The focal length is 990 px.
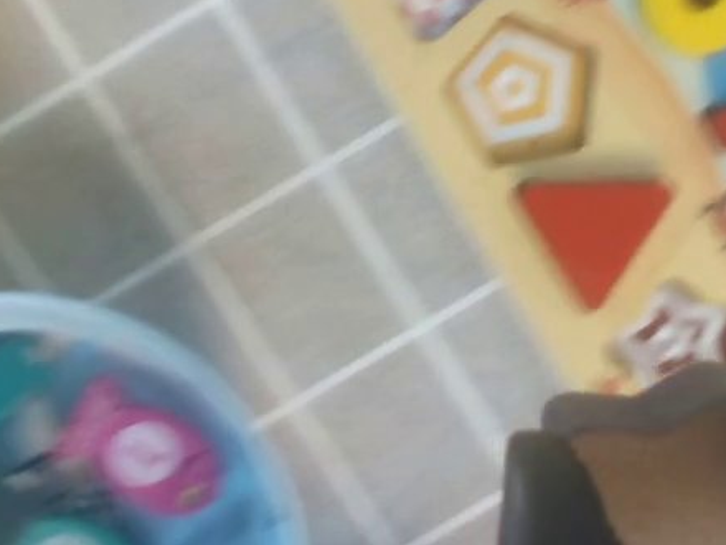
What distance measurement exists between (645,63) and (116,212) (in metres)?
0.14

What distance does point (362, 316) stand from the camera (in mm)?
250

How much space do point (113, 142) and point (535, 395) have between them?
123 mm

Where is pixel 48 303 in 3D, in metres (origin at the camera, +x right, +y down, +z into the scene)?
(-0.065, 0.006, 0.203)

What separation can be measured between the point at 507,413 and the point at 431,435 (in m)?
0.02

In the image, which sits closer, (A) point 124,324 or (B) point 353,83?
(A) point 124,324

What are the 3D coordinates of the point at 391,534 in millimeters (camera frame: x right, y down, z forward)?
(7, 67, 252)

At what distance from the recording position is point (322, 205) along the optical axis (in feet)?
0.82

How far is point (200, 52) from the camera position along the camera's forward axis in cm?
25.0

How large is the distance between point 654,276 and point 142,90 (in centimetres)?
13.5

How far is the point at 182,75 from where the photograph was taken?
0.819 ft

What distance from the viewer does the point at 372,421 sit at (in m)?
0.25

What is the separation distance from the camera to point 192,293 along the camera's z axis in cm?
24.8

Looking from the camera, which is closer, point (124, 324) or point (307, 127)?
point (124, 324)

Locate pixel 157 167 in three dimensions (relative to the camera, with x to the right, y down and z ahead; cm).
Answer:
(-5.1, -2.6, 24.9)

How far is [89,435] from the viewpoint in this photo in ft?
0.76

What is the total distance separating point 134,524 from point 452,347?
91mm

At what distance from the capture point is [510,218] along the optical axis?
248 millimetres

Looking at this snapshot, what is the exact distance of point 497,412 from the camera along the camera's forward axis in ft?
0.83
